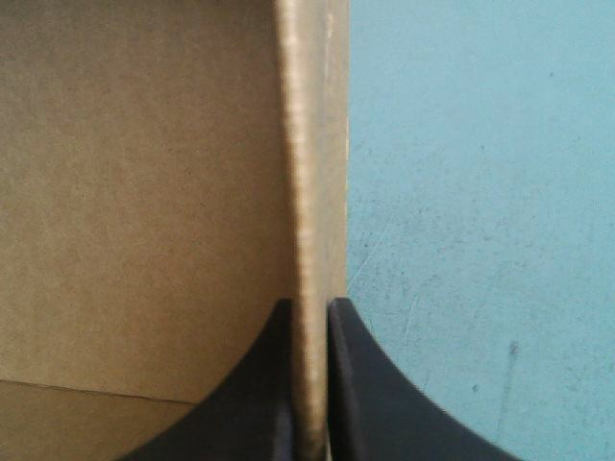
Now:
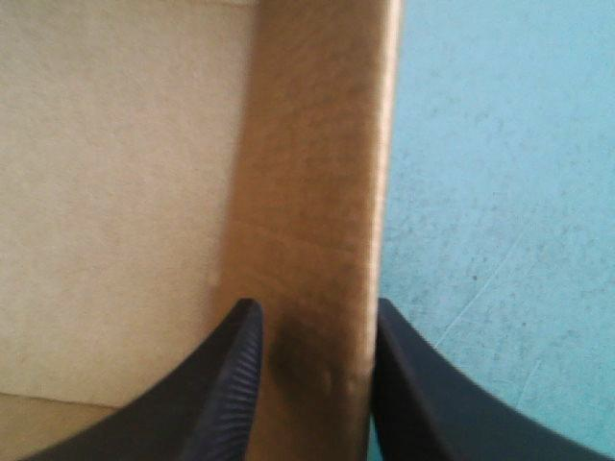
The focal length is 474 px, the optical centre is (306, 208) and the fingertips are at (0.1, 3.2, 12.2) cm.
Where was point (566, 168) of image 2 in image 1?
[415, 173]
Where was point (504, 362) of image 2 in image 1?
[392, 300]
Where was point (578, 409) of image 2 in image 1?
[449, 329]
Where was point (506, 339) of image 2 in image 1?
[392, 284]
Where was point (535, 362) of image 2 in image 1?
[414, 298]
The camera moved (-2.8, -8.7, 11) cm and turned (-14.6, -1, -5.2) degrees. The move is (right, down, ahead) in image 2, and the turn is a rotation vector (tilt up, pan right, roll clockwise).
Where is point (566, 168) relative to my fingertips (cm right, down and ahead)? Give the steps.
In image 1: (415, 173)
Lens distortion: small
With the camera's turn undone = (415, 173) rotated by (14.6, 1, 5.2) degrees = (438, 57)
Shift in x = 438 - 566 = -128 px
Pixels from centre = 438 - 306 = 132 px
Depth = (focal length * move right - pixels from centre * move ahead) / shift = (474 * (-2.8) - 132 * 11) / (-128) = (-1327.2 - 1452) / (-128) = -2779.2 / (-128) = 21.7 cm
Right of the camera = (x - centre x) * depth / focal length = (566 - 306) * 21.7 / 474 = 11.9 cm
Down from the camera = (y - centre y) * depth / focal length = (168 - 208) * 21.7 / 474 = -1.8 cm
Offset = (right, down, depth) - fingertips = (11.9, -1.8, 21.7) - (0.1, 3.2, 12.2) = (11.8, -5.0, 9.5) cm
Would closing now pinch that exact spot? no
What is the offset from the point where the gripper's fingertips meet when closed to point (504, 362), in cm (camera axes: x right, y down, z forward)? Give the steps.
In image 1: (392, 300)
Lens distortion: small
With the camera's turn undone = (392, 300) rotated by (14.6, 1, 5.2) degrees = (396, 186)
Shift in y = 186 - 362 = -176 px
Pixels from centre = 186 - 208 = -22 px
Depth = (focal length * move down - pixels from centre * move ahead) / shift = (474 * (-8.7) - (-22) * 11) / (-176) = (-4123.8 - (-242)) / (-176) = -3881.8 / (-176) = 22.1 cm
Right of the camera = (x - centre x) * depth / focal length = (504 - 306) * 22.1 / 474 = 9.2 cm
Down from the camera = (y - centre y) * depth / focal length = (362 - 208) * 22.1 / 474 = 7.2 cm
Offset = (right, down, depth) - fingertips = (9.2, 7.2, 22.1) - (0.1, 3.2, 12.2) = (9.1, 4.0, 9.9) cm
Would closing now pinch that exact spot? no
